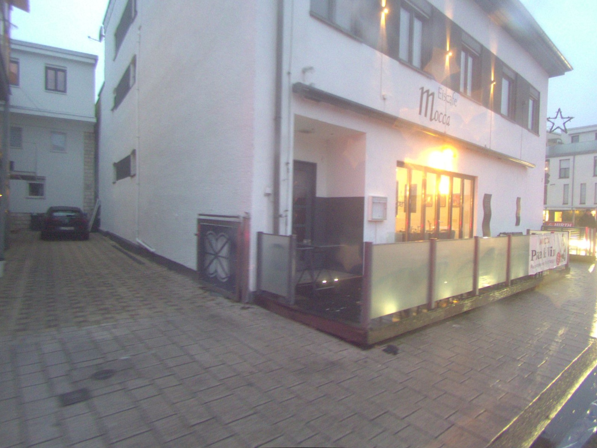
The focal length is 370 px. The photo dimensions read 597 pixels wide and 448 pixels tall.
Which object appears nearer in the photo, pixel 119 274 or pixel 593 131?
pixel 119 274

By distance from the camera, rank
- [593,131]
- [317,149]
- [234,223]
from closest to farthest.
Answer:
1. [234,223]
2. [317,149]
3. [593,131]

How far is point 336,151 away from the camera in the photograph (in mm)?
7971

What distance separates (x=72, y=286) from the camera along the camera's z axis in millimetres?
6780

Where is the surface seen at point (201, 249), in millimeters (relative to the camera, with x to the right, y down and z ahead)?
(-1797, 456, 6940)

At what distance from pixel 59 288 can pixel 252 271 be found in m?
3.63

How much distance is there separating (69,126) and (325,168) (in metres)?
19.7

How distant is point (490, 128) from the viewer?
1130cm

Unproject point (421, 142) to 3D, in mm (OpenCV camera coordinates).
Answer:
(2916, -1856, 8684)

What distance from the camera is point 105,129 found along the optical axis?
63.5 feet

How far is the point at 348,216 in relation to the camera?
771 cm

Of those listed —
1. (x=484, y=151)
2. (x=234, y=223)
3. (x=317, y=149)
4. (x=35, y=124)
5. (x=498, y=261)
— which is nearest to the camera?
(x=234, y=223)

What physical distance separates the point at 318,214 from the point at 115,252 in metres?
8.23

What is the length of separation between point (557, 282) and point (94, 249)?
14.1 meters

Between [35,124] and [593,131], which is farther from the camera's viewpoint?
[593,131]

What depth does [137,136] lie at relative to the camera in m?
12.4

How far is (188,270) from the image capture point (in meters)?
8.13

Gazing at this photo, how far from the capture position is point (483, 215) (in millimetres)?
11174

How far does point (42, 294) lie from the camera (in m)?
6.17

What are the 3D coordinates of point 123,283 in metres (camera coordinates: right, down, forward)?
(-3.35, 1.09, 7.17)

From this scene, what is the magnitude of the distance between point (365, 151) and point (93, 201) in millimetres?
20288

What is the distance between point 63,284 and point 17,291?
75 centimetres

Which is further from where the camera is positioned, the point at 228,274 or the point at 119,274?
the point at 119,274
